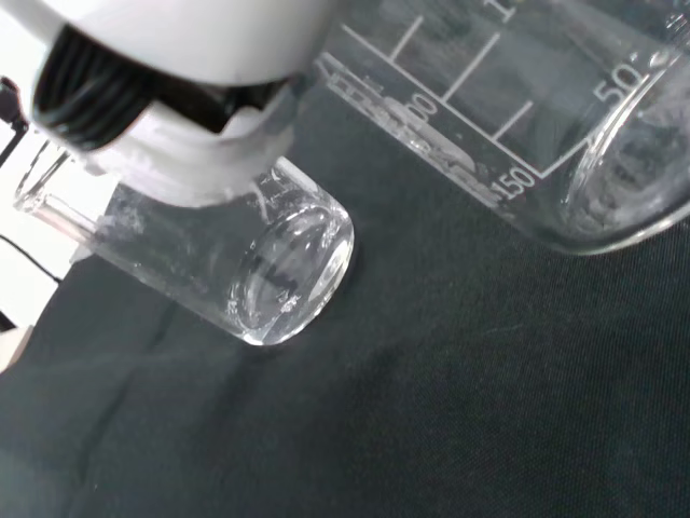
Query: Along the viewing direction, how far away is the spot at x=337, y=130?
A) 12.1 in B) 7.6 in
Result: A
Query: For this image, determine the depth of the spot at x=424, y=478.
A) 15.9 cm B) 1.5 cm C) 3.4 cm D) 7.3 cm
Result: A
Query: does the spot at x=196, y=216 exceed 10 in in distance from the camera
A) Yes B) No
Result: B
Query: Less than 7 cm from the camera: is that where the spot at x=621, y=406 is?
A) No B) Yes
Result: A
